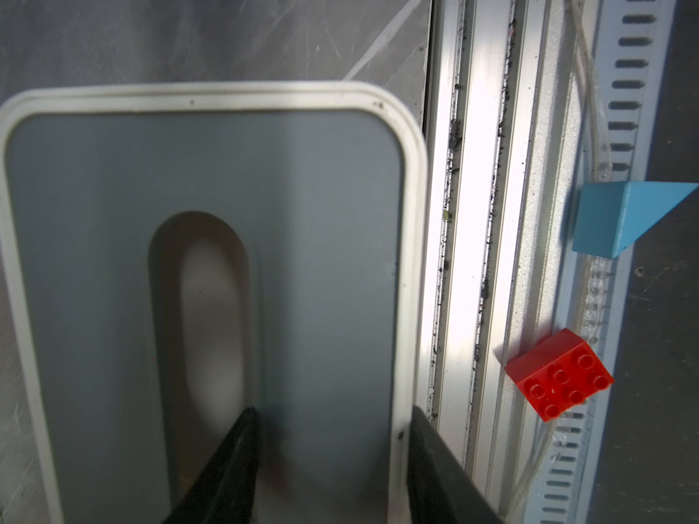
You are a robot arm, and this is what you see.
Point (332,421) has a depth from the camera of 81mm.
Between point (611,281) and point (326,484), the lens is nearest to point (326,484).
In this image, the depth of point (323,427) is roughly 81mm.
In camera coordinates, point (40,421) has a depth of 84mm.
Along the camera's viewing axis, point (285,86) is 71mm out.
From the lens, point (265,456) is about 72mm away.
